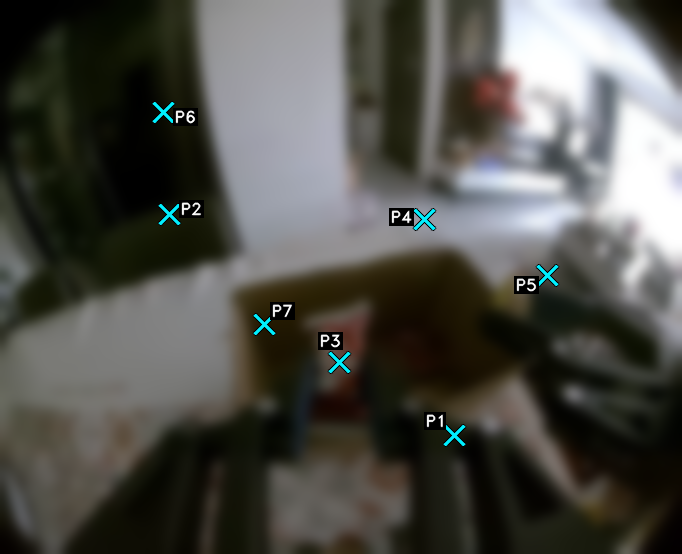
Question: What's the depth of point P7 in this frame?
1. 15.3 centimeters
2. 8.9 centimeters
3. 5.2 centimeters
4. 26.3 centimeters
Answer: 4.

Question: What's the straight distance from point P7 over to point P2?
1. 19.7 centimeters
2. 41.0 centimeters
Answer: 2.

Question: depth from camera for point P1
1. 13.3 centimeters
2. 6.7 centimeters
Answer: 2.

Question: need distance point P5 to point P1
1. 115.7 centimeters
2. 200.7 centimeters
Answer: 2.

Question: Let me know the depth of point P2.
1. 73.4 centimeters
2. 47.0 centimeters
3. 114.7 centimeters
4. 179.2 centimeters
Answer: 2.

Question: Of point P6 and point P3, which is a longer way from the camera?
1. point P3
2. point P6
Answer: 2.

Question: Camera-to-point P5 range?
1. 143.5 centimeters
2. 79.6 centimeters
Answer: 1.

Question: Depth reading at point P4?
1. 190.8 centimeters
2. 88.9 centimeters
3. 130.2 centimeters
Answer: 1.

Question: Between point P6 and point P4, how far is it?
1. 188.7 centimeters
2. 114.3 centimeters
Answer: 1.

